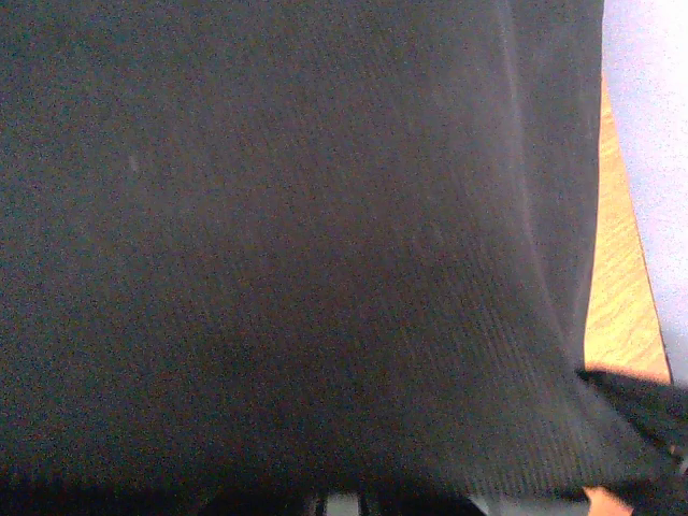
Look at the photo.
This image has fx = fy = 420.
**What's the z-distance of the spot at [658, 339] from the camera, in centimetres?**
39 centimetres

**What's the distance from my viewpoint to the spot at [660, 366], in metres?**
0.39 metres

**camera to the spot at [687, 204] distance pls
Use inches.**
16 inches

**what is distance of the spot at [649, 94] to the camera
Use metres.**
0.40 metres

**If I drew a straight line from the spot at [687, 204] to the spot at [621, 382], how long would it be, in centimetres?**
46 centimetres

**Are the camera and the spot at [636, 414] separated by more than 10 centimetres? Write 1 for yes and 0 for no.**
0

